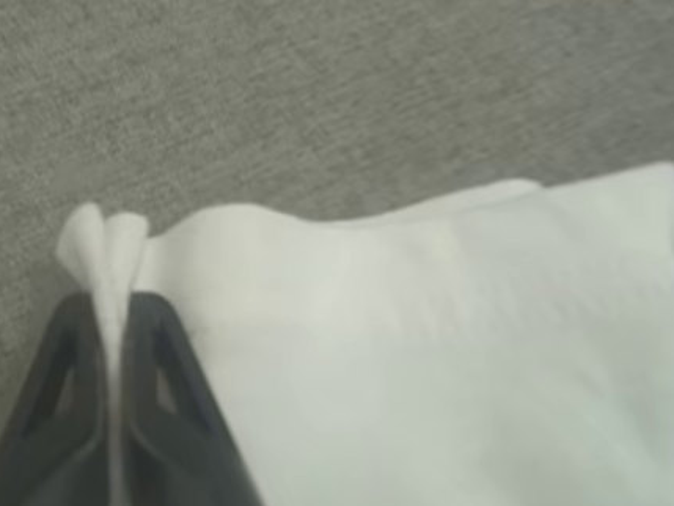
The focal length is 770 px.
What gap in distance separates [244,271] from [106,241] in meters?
0.020

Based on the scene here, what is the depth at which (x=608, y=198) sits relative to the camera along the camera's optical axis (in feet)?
0.432

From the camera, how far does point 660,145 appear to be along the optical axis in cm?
15.8

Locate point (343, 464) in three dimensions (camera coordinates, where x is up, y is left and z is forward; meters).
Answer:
(-0.027, 0.000, 0.103)

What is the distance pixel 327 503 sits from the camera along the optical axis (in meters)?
0.100

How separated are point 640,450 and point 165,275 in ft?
0.216

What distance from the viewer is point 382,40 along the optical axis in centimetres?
15.2

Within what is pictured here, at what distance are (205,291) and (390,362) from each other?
0.027 metres

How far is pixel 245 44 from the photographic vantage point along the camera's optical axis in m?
0.142

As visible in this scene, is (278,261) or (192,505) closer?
(192,505)

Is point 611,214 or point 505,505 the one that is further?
point 611,214

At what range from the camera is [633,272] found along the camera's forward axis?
0.414 feet

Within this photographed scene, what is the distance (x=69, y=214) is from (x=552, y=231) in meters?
0.072

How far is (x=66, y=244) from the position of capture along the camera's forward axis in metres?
0.106

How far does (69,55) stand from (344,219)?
5.6 centimetres

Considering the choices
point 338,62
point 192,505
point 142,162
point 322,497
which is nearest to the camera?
point 192,505

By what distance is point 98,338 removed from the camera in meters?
0.091

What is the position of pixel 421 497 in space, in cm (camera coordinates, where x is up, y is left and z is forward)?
(-3.0, -1.0, 10.5)

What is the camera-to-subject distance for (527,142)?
14.9 centimetres

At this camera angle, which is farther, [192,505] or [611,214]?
[611,214]

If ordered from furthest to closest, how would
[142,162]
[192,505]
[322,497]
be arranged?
[142,162]
[322,497]
[192,505]

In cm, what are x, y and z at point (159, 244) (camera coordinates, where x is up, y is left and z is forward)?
(0.1, 2.5, 10.9)
